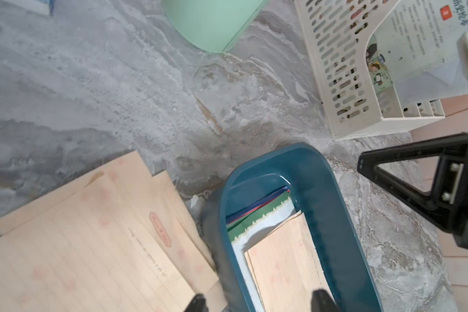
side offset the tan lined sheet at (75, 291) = 0.136 m to the left.
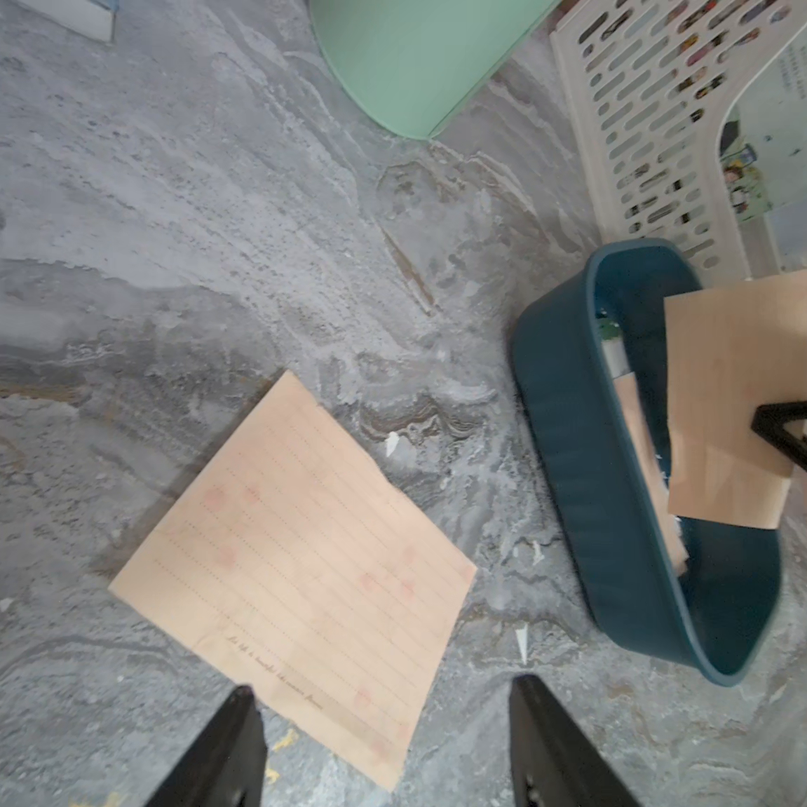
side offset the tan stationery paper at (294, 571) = 0.038 m to the left.
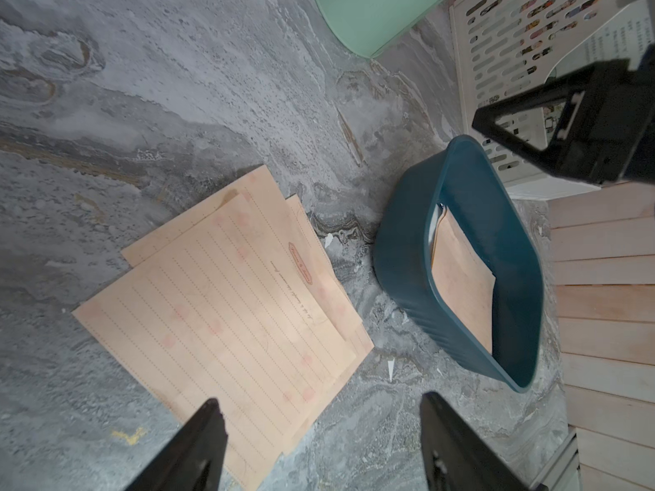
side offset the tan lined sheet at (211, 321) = 0.068 m to the left.
